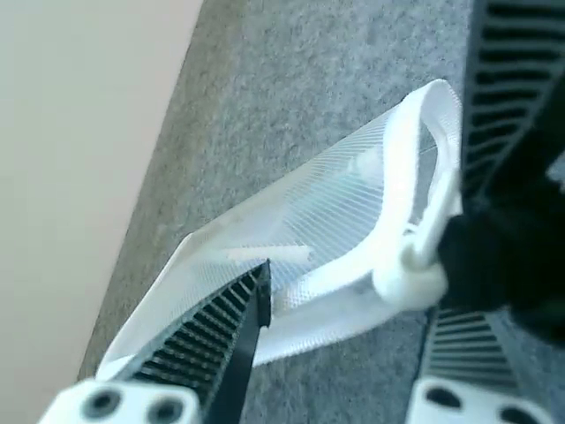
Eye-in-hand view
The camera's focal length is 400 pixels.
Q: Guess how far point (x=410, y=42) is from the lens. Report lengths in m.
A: I'd estimate 0.218 meters.
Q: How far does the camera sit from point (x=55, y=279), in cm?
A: It's roughly 43.6 centimeters from the lens.
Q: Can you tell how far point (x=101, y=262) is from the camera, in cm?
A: 46.2 centimeters.
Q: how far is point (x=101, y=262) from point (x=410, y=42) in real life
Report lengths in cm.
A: roughly 39.9 centimeters
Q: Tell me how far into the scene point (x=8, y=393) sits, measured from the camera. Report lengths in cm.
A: Depth: 42.0 centimeters.
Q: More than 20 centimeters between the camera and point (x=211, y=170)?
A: yes
